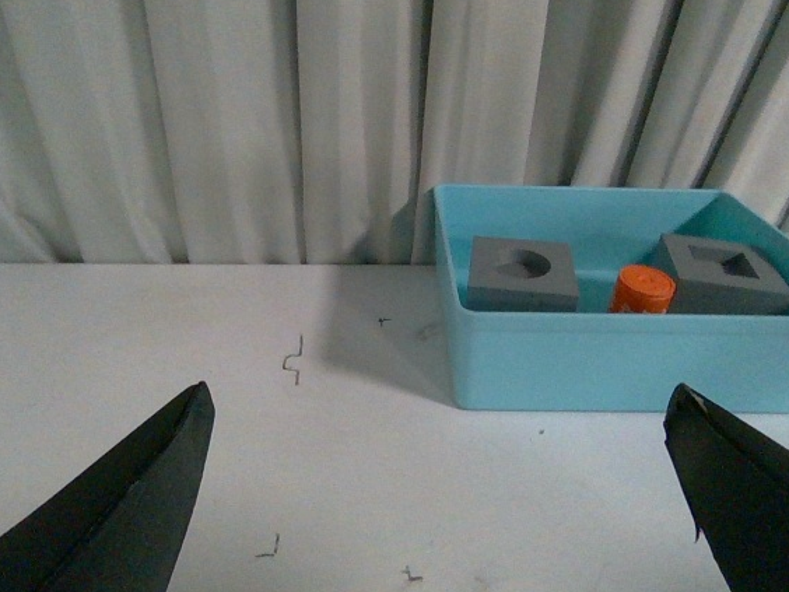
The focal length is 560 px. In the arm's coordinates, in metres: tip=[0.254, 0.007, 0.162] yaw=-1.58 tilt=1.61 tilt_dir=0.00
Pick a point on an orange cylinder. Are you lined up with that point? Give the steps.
Orange cylinder: pixel (645, 290)
Spot straight below the gripper: below the picture
Error right in the picture ≈ 0.211 m
Error up in the picture ≈ 0.308 m
Picture right, in the arm's axes = (cos(yaw), sin(yaw)) = (cos(-1.58), sin(-1.58)) = (-0.009, -1.000)
Picture up, in the arm's axes = (-sin(yaw), cos(yaw)) = (1.000, -0.009)
Move = error right × picture right + error up × picture up = 0.211 × (-0.009, -1.000) + 0.308 × (1.000, -0.009) = (0.306, -0.214) m
Goal = tip + move = (0.254, 0.007) + (0.306, -0.214) = (0.560, -0.207) m
Length of the move = √(0.306² + (-0.214)²) = 0.373 m
Lined up (within 0.02 m)? 0.373 ≥ 0.02, so no
